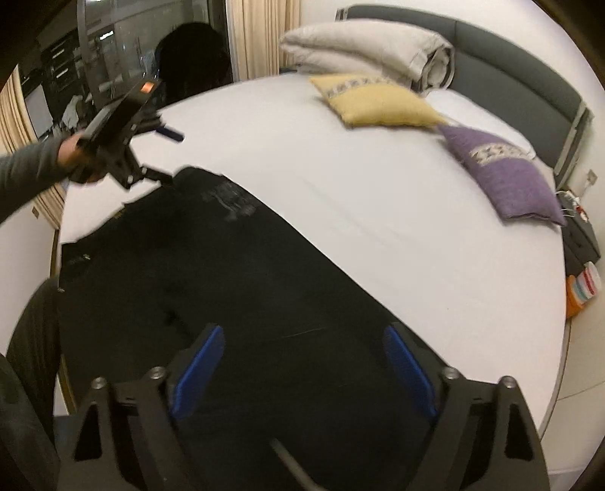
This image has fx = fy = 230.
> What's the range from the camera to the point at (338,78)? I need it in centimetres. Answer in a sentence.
The camera sees the point at (338,78) at a depth of 64.8 centimetres.
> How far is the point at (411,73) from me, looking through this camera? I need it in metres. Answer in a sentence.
From the lens, the point at (411,73) is about 0.831 metres away.
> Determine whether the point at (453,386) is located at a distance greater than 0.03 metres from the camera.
Yes
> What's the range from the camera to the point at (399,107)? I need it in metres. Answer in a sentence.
The point at (399,107) lies at roughly 0.572 metres from the camera.
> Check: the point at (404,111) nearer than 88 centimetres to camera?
Yes
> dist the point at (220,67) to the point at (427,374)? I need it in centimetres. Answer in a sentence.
In the real scene, the point at (220,67) and the point at (427,374) are separated by 199.1 centimetres, point to point.
